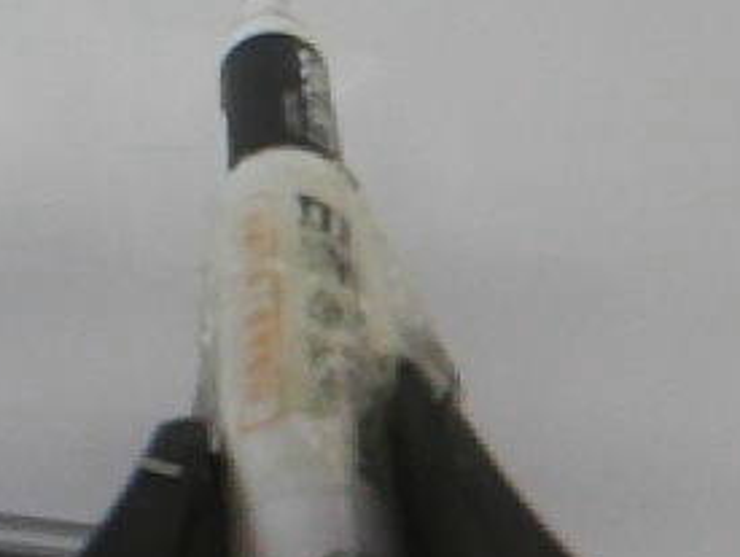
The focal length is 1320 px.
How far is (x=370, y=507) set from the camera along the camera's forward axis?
102mm

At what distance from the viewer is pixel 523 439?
1.306ft

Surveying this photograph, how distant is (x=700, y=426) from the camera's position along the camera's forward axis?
38.6 cm

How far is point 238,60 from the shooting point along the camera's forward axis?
0.141 metres

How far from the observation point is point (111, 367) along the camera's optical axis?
1.303ft

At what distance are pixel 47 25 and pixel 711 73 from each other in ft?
0.522

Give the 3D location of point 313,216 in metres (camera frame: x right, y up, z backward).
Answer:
(-0.005, 0.006, -0.123)

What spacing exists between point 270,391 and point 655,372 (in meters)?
0.279

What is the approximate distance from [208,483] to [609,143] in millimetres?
240

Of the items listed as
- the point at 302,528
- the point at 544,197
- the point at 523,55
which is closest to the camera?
the point at 302,528

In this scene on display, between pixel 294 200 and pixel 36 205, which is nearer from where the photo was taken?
pixel 294 200

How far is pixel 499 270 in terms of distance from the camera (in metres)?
0.356

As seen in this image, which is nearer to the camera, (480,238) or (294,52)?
(294,52)

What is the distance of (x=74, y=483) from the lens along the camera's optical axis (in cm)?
43.4

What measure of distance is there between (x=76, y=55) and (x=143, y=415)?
0.130 m

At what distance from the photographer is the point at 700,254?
34.5 centimetres

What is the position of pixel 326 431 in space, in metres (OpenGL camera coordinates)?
(-0.003, -0.012, -0.106)

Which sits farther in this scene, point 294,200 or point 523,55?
point 523,55

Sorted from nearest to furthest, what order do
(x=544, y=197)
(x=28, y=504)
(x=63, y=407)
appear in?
(x=544, y=197)
(x=63, y=407)
(x=28, y=504)

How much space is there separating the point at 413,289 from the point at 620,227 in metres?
0.058

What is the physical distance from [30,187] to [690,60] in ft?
0.570

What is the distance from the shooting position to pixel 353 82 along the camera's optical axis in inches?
12.62

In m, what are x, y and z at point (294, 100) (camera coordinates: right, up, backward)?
(-0.008, 0.018, -0.135)
